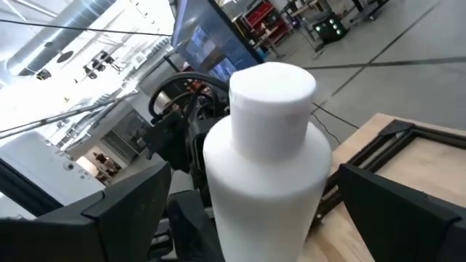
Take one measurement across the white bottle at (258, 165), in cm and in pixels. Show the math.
Real size ~ 4.4 cm
Edges: (206, 174), (331, 154)
Size in pixels = sqrt((331 - 206)**2 + (174 - 154)**2) = 127 px
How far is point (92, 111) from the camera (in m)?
4.21
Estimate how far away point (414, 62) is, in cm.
232.5
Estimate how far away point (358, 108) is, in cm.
236.9
